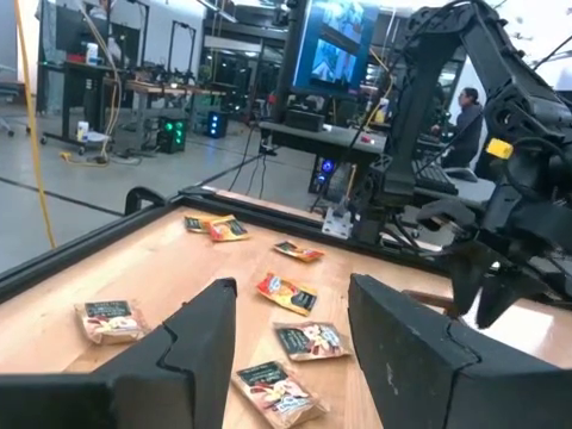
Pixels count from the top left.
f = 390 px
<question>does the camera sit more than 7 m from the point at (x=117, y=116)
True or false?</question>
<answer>False.</answer>
